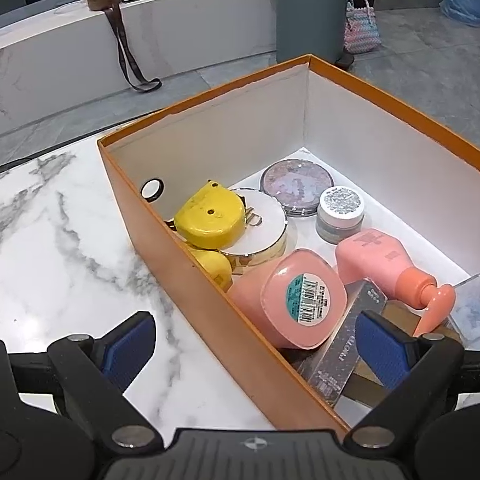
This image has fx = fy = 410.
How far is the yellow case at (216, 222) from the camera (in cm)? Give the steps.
True size: about 5.2 cm
Opposite edges: (191, 197), (235, 241)
Size in pixels = sqrt((235 - 191)^2 + (241 - 197)^2) = 62 px
Depth = focal length * true size / size in pixels = 410 * 5.2 / 62 = 34.4 cm
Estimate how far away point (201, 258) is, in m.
0.310
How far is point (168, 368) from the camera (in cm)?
28.6
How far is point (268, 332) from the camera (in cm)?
23.6
